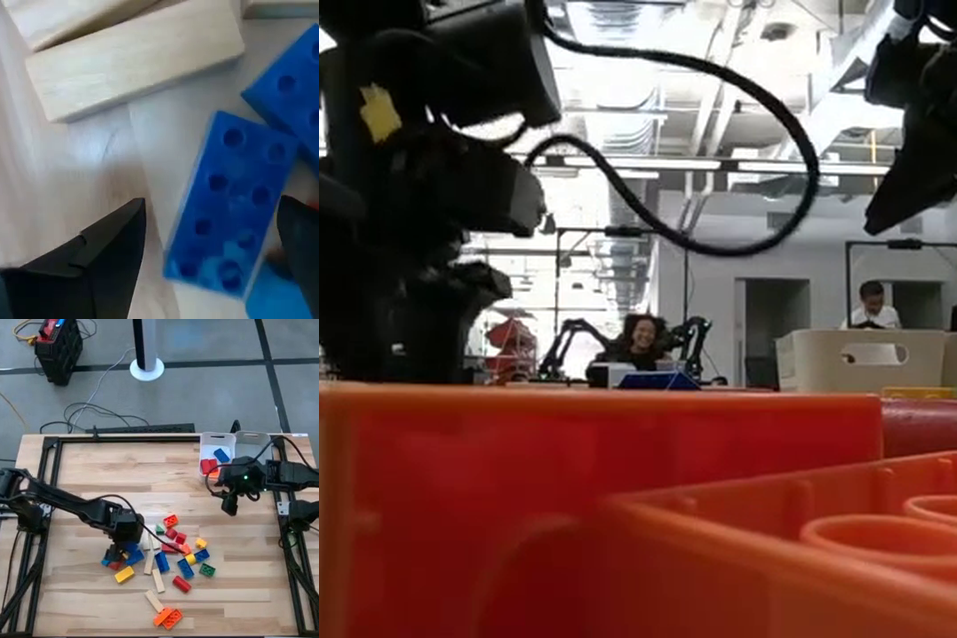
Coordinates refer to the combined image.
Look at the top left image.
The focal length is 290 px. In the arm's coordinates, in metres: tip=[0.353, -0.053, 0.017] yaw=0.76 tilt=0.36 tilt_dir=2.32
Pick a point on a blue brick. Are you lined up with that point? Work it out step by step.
Blue brick: at (230, 199)
Where the gripper would land: (210, 211)
Error right in the image ≈ 0.006 m
Error up in the image ≈ 0.005 m
Image right, in the arm's axes = (cos(yaw), sin(yaw)) = (cos(0.76), sin(0.76)) = (0.725, 0.689)
Image up, in the arm's axes = (-sin(yaw), cos(yaw)) = (-0.689, 0.725)
Move = error right * image right + error up * image up = 0.006 * (0.725, 0.689) + 0.005 * (-0.689, 0.725) = (0.001, 0.008) m
Target = tip + move = (0.353, -0.053) + (0.001, 0.008) = (0.354, -0.045) m
Distance to move = sqrt(0.001^2 + 0.008^2) = 0.008 m
Lined up (within 0.02 m)? 0.008 < 0.02, so yes
